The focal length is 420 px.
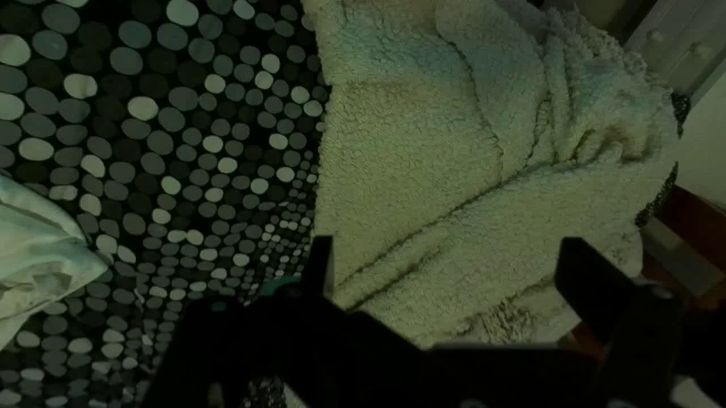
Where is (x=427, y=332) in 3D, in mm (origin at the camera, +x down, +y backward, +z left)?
(173, -568, -84)

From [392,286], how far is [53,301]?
1.470 ft

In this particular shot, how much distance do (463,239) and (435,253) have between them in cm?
4.2

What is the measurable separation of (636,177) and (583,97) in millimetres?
137

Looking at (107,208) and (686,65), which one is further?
(686,65)

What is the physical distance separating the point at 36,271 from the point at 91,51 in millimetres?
277

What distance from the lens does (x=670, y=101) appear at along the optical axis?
0.66 metres

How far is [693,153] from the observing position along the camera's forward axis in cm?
72.4

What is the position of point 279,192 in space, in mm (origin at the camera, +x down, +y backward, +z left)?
(-17, -547, 113)

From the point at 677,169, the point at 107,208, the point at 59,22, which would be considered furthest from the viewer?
the point at 677,169

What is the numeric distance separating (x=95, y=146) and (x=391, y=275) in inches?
15.49

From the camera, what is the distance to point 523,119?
0.58 metres

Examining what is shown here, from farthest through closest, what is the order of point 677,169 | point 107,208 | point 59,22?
point 677,169 > point 107,208 > point 59,22

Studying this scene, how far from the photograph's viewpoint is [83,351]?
0.63 metres

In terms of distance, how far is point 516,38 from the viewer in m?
0.60

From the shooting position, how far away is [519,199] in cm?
55.9

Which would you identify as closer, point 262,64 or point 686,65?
point 262,64

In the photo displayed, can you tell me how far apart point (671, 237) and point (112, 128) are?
946 millimetres

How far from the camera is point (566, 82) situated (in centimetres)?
61.2

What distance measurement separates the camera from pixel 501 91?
0.58 m

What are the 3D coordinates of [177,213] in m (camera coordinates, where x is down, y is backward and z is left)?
(0.011, -0.525, 0.237)

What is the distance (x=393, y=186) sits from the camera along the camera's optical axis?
55.2cm

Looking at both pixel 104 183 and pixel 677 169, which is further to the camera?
pixel 677 169
